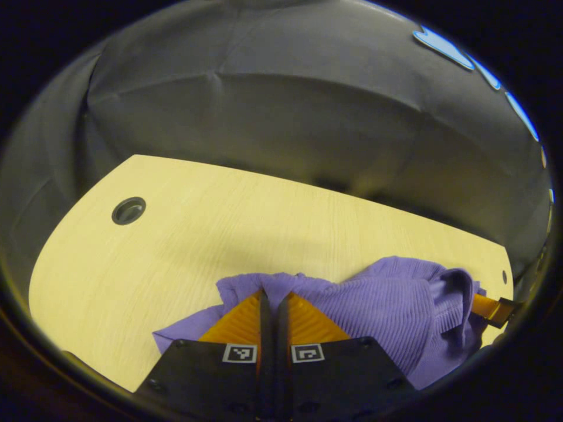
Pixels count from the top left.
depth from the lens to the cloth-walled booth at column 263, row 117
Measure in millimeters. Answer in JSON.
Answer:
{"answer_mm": 245}
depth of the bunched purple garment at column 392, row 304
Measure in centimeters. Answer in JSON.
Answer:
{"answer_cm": 13.6}
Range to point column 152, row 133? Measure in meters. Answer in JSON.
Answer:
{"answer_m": 0.318}
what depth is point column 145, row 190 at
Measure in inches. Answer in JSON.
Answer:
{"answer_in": 9.8}
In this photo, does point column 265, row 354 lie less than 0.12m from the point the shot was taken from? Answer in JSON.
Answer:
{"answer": true}
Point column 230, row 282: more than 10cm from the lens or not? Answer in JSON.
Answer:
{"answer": true}
